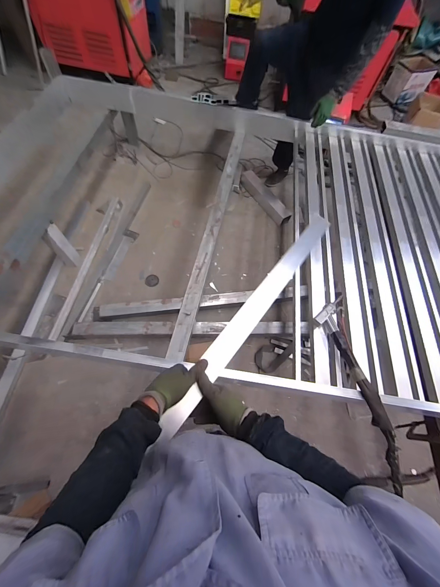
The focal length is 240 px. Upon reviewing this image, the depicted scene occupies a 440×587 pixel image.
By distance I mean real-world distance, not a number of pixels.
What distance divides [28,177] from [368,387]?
2.37 metres

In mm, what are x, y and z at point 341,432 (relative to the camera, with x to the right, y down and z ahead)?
(698, 797, 1370)

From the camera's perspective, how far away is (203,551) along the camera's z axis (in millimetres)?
187

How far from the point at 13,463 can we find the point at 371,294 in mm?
1926

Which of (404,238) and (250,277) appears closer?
(404,238)

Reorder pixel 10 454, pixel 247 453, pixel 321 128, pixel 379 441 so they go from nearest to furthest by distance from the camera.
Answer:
pixel 247 453 < pixel 10 454 < pixel 379 441 < pixel 321 128

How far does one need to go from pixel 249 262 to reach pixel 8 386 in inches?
64.60

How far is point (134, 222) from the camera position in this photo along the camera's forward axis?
185.3 cm

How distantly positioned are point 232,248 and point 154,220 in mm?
645

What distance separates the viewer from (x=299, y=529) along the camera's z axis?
0.749ft

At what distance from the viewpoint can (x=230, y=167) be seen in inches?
62.59

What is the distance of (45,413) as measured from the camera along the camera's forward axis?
1.28 m

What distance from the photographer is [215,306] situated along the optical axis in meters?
1.59

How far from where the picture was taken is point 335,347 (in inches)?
38.89

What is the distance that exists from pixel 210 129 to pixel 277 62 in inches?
42.67

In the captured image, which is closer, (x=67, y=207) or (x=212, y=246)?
(x=212, y=246)

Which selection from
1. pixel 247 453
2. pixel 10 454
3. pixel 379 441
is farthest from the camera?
pixel 379 441

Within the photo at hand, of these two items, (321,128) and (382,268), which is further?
(321,128)

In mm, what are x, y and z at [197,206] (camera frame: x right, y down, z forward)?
(-188, -721, 1980)

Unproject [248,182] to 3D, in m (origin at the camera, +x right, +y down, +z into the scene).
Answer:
(0.257, -0.993, 2.153)

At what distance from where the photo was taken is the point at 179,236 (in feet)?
6.01

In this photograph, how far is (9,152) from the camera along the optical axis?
4.572 feet

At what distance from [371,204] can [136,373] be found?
1699mm
